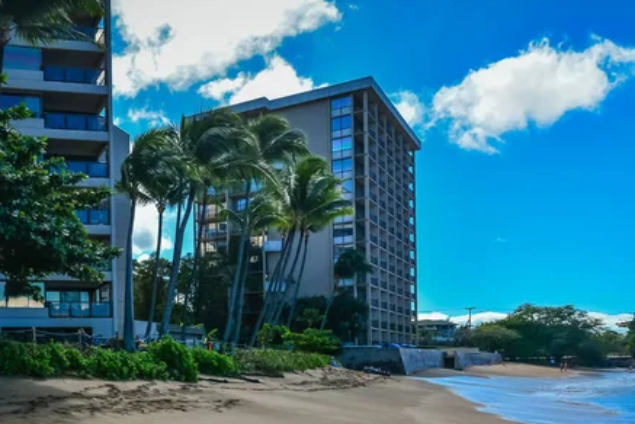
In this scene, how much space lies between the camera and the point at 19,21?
20140 mm

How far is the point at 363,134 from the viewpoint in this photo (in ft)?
240

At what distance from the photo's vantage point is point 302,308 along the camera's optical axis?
63740mm

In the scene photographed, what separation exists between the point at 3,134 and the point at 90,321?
20500mm

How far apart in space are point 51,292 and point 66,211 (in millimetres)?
21027

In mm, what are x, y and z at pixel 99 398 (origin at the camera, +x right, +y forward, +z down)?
(-3783, 12209, 3251)

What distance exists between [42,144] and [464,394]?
22.9 meters

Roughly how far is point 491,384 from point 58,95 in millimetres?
31307

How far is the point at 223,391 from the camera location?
637 inches

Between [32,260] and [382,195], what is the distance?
66.0 metres

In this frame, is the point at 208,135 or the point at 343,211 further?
the point at 343,211

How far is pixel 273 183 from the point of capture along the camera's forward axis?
96.5 ft

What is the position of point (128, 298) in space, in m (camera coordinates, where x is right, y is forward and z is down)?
(-6.46, 23.96, 2.96)

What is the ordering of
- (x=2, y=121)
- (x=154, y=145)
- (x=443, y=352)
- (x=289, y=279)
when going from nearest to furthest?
(x=2, y=121)
(x=154, y=145)
(x=289, y=279)
(x=443, y=352)

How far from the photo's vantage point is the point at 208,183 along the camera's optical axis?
28.2 metres

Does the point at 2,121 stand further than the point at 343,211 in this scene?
No

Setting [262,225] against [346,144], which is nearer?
[262,225]

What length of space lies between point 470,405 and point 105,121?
2253 cm

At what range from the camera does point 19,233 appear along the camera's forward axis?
1276 cm

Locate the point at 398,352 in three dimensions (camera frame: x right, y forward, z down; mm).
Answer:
(6081, 50695, 10451)

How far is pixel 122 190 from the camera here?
2558 centimetres

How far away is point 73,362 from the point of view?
14.4 metres

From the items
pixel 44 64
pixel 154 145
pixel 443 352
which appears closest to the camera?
pixel 154 145
